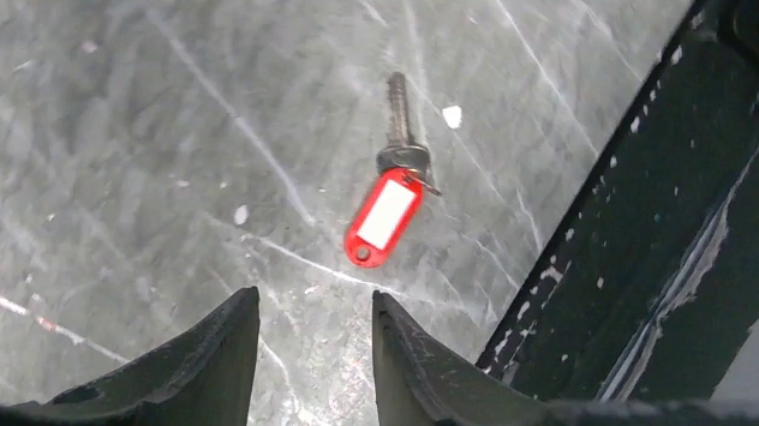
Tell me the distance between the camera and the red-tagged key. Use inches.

9.3

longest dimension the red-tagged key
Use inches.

1.9

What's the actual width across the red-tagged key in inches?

0.9

